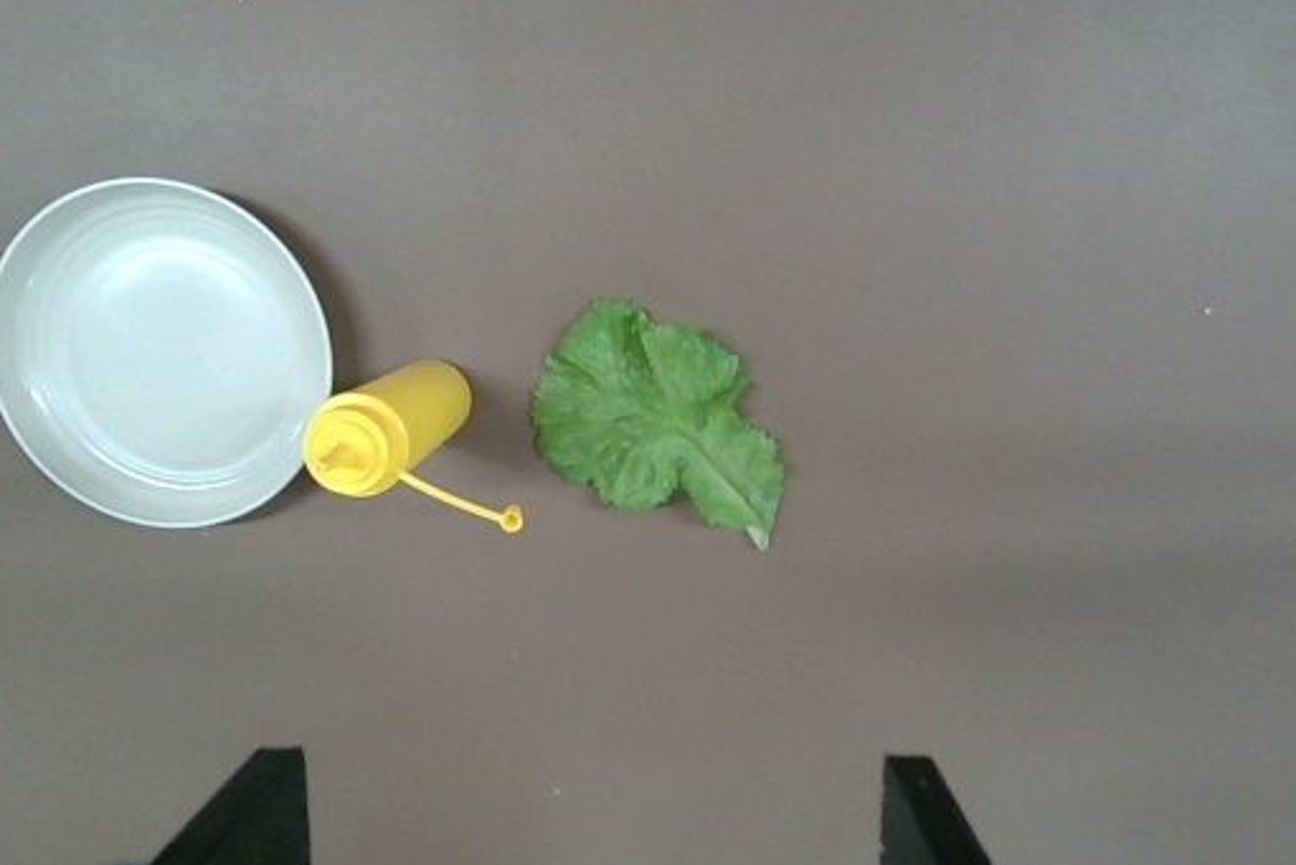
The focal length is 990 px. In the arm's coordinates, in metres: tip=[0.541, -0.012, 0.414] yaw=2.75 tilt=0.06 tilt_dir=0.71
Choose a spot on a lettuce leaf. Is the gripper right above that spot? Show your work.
Lettuce leaf: pixel (637, 417)
Where the gripper would land: (661, 406)
Gap right in the image ~ -0.013 m
Gap up in the image ~ -0.007 m
Image right, in the arm's axes = (cos(yaw), sin(yaw)) = (cos(2.75), sin(2.75)) = (-0.924, 0.382)
Image up, in the arm's axes = (-sin(yaw), cos(yaw)) = (-0.382, -0.924)
Move = gap right * image right + gap up * image up = -0.013 * (-0.924, 0.382) + (-0.007) * (-0.382, -0.924) = (0.015, 0.002) m
New position = tip + move = (0.541, -0.012) + (0.015, 0.002) = (0.556, -0.010) m
Distance to move = sqrt(0.015**2 + 0.002**2) = 0.015 m
Lined up (within 0.02 m)? 0.015 < 0.02, so yes
